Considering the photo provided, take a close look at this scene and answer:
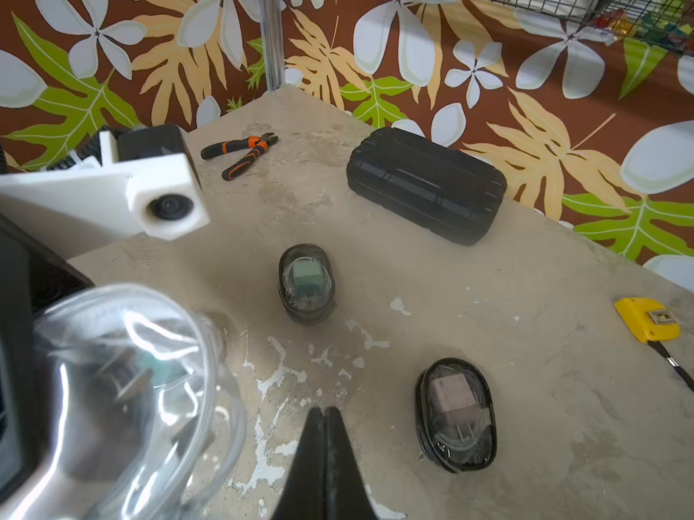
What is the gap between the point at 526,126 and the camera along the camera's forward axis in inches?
20.26

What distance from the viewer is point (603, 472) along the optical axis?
1.106ft

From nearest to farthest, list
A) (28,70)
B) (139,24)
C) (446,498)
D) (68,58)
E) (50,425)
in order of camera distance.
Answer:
(50,425) → (446,498) → (28,70) → (68,58) → (139,24)

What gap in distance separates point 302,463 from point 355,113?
73.9 centimetres

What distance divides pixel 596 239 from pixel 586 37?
300 millimetres

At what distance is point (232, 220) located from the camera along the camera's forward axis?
481 millimetres

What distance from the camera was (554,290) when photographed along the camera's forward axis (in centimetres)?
46.7

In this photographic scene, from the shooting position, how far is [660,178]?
0.455 m

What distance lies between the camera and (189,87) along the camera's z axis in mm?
619

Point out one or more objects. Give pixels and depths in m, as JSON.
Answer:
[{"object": "pink plug", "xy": [454, 414], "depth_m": 0.322}, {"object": "teal plug", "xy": [305, 283], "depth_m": 0.389}]

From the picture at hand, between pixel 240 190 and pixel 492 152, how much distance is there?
0.472m

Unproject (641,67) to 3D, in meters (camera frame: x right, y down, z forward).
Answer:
(0.370, -0.227, 0.403)

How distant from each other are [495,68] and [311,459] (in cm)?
59.1

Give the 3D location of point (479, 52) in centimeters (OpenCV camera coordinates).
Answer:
(21.3, -31.3, 49.3)

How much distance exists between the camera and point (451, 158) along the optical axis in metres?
0.512

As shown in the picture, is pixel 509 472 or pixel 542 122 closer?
pixel 509 472

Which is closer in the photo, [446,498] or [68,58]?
[446,498]

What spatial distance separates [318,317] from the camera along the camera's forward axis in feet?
1.249
